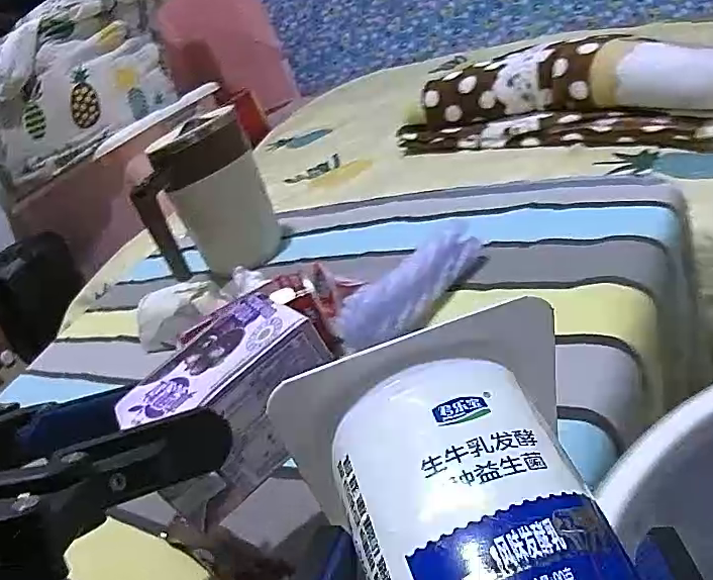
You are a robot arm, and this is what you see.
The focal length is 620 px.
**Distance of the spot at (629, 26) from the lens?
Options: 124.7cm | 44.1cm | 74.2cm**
124.7cm

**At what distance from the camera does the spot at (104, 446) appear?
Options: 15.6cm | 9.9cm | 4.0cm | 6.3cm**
15.6cm

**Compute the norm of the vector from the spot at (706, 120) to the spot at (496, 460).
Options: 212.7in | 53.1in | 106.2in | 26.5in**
26.5in

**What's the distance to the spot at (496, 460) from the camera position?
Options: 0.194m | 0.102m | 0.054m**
0.102m

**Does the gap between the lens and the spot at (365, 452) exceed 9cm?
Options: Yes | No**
Yes

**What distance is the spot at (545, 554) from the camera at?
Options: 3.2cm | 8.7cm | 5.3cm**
8.7cm

